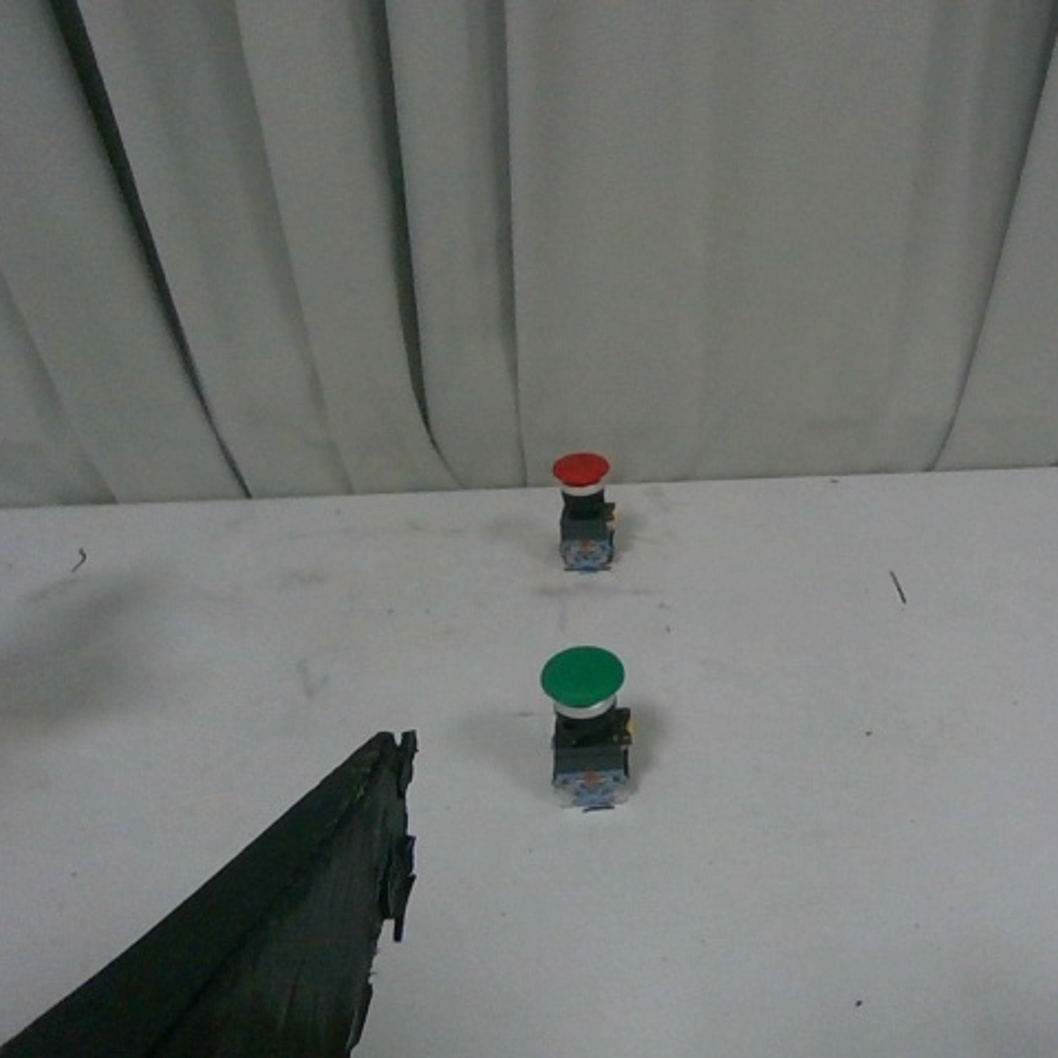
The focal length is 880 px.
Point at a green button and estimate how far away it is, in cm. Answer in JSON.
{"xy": [583, 677], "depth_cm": 39.9}
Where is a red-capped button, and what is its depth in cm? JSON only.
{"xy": [583, 468], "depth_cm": 58.4}
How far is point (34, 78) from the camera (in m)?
0.527
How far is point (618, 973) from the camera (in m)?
0.357
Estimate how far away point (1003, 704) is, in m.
0.488
